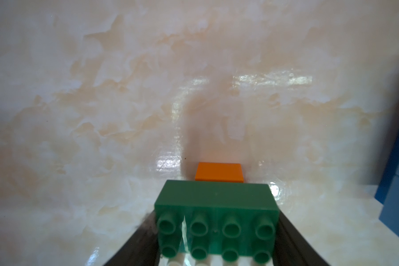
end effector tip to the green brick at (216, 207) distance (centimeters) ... 3.4
